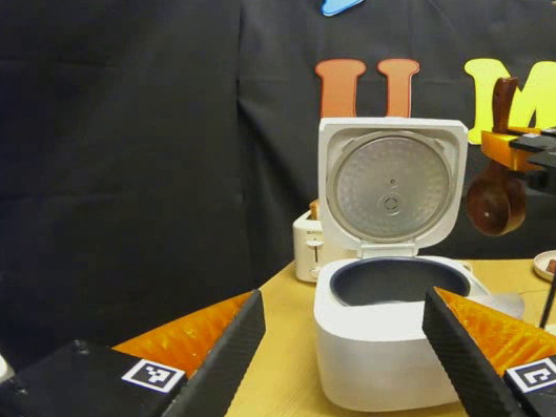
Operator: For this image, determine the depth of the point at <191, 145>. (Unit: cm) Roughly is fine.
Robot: Around 92 cm.
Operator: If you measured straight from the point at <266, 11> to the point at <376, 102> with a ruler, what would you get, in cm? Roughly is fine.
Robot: Around 53 cm.
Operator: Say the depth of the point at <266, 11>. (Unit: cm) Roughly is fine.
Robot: Around 95 cm.
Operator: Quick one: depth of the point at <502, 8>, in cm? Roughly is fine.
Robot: Around 68 cm.
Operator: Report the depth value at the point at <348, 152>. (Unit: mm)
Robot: Around 469 mm.
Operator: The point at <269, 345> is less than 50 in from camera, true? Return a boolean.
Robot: True
